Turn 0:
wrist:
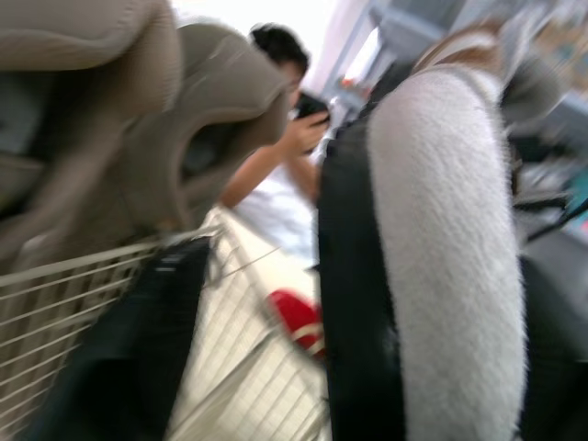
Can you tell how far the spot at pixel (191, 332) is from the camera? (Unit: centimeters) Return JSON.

{"answer_cm": 8.3}

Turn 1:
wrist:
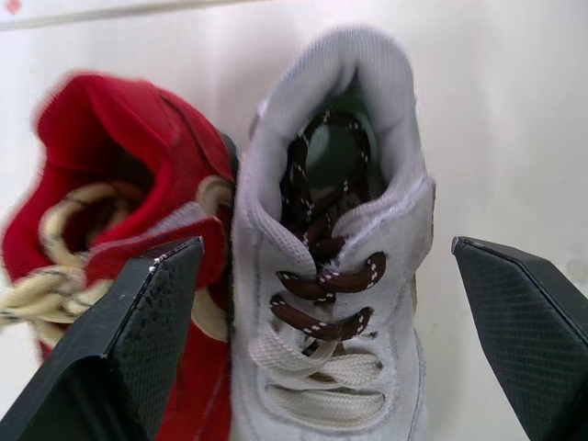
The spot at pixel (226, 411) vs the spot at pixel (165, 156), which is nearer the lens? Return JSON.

{"answer": "spot at pixel (165, 156)"}

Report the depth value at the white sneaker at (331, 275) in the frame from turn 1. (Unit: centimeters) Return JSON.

{"answer_cm": 9.2}

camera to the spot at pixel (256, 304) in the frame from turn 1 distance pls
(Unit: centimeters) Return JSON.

{"answer_cm": 10.0}

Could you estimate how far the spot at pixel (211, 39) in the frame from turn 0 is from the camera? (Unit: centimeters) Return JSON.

{"answer_cm": 17.7}

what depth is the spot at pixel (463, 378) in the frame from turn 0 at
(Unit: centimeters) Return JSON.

{"answer_cm": 5.6}

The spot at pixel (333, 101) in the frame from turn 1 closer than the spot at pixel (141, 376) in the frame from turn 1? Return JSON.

{"answer": false}

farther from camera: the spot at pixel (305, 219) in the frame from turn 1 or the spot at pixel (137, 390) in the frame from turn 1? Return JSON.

{"answer": "spot at pixel (305, 219) in the frame from turn 1"}

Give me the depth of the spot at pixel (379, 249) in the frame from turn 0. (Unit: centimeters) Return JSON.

{"answer_cm": 6.3}

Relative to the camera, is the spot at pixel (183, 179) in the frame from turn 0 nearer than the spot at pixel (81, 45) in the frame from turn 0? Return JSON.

{"answer": false}

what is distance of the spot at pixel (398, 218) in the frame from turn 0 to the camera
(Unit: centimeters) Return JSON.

{"answer_cm": 6.2}

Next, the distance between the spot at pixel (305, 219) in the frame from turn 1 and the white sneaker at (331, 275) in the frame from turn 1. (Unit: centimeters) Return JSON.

{"answer_cm": 2.2}

